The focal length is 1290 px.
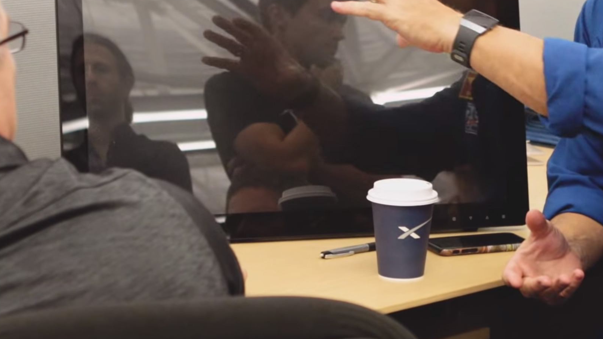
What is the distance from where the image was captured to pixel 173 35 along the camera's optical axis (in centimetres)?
169

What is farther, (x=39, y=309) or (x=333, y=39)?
(x=333, y=39)

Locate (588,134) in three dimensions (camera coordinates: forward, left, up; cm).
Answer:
(152, -34, 4)

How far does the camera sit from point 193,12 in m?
1.69

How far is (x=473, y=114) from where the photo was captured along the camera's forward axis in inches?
68.8

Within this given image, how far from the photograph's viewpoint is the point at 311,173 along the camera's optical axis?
5.66 ft

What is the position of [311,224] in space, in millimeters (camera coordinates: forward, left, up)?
(1732, -14, -73)

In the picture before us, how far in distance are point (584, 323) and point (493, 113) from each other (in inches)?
26.9

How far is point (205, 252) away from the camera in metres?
1.03

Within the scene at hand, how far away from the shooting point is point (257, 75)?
5.56 ft

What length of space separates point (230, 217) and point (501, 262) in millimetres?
362

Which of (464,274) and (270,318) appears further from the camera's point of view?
(464,274)

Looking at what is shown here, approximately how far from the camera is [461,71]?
5.73ft

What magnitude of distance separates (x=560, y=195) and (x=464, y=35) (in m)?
0.36

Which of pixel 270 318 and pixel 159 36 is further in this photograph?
pixel 159 36

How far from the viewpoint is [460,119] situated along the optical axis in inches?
68.8

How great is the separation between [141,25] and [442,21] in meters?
0.41

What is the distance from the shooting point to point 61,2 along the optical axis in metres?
1.67

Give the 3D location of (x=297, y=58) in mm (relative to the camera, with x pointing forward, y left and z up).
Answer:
(1697, 4, 147)

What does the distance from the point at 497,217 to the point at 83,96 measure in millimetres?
584

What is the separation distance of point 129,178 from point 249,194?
26.1 inches
